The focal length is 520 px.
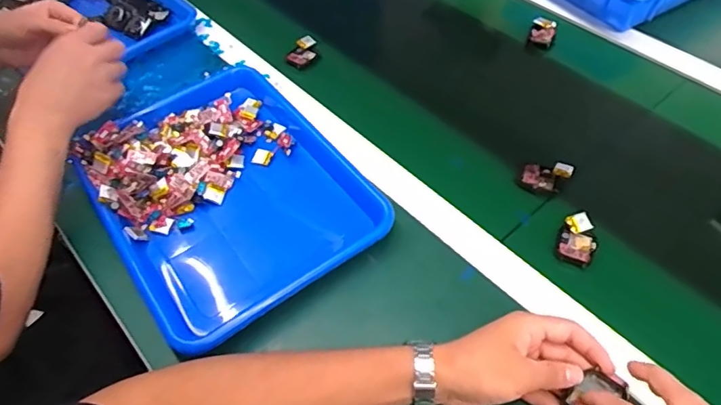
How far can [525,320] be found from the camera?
41.5 cm

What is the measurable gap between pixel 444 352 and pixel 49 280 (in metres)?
0.541

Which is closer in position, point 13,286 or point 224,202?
point 13,286

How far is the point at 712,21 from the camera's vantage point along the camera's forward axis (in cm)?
80.6

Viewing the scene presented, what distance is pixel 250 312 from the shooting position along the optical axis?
0.473m

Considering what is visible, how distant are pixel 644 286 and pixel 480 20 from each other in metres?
0.911

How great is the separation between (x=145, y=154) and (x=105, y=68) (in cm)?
10.2

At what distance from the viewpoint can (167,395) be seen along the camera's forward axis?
38.3 centimetres

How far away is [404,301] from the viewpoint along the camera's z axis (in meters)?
0.513

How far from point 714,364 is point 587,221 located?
17.4 cm

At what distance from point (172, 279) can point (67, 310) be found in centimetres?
25.0

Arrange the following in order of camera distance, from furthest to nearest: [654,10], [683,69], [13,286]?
[654,10]
[683,69]
[13,286]

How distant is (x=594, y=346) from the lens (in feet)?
1.344

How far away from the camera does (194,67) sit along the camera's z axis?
73.7 centimetres

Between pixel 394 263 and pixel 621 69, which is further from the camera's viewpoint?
pixel 621 69

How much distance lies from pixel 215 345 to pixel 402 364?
0.556 ft

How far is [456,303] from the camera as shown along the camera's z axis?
0.508 metres

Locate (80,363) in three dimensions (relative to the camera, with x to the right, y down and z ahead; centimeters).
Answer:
(-34.7, 20.0, 64.6)

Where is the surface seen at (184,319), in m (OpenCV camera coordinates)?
(-0.167, 0.111, 0.495)

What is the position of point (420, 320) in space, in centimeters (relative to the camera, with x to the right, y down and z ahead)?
(5.8, 11.4, 50.6)

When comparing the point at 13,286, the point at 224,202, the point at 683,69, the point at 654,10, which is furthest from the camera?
the point at 654,10

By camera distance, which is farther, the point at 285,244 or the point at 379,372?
the point at 285,244

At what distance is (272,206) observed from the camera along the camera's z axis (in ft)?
1.898
